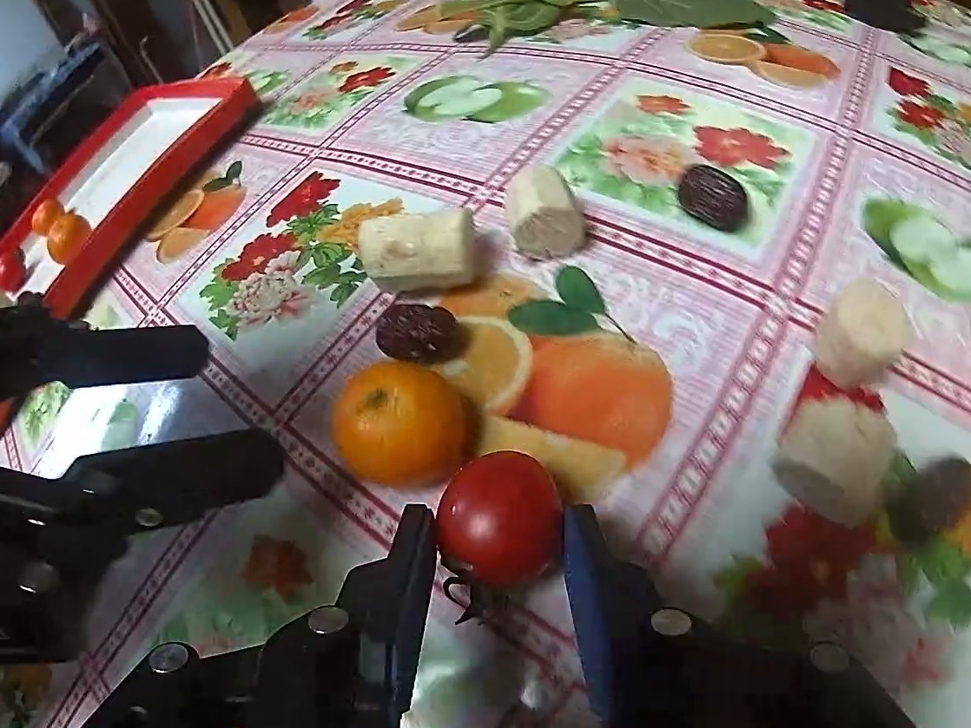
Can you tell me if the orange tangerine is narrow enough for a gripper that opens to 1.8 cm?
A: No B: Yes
A
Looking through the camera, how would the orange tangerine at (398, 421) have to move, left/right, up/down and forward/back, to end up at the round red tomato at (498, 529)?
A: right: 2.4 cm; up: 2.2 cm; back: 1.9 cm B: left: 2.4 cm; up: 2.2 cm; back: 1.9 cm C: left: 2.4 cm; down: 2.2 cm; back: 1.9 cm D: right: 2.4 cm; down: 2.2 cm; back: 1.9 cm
D
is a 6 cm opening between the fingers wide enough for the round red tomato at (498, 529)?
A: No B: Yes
B
